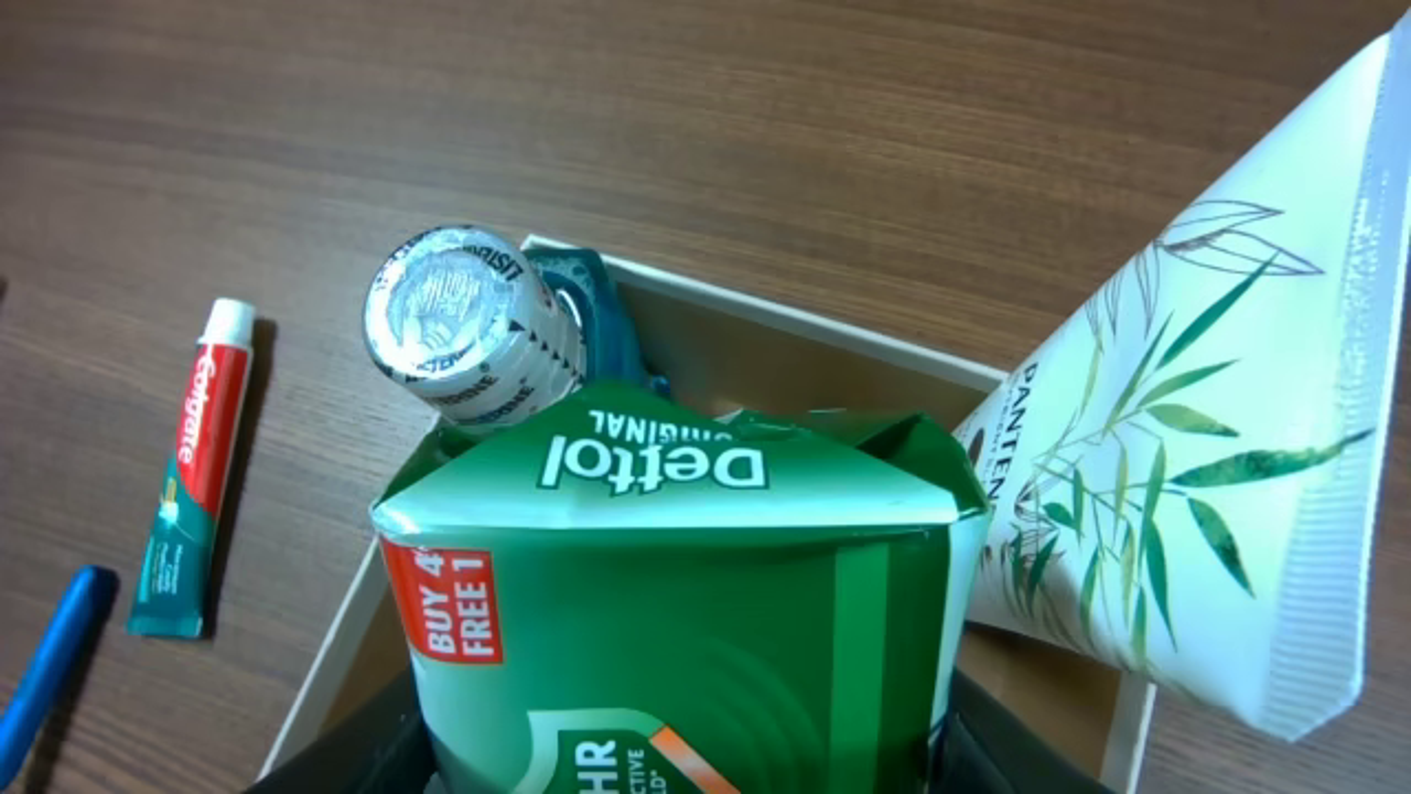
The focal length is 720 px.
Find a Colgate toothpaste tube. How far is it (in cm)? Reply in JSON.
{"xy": [168, 603], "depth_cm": 28.7}
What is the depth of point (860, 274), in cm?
30.4
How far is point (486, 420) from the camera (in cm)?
12.7
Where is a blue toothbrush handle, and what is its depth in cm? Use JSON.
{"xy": [84, 605], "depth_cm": 29.2}
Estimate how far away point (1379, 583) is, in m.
0.245
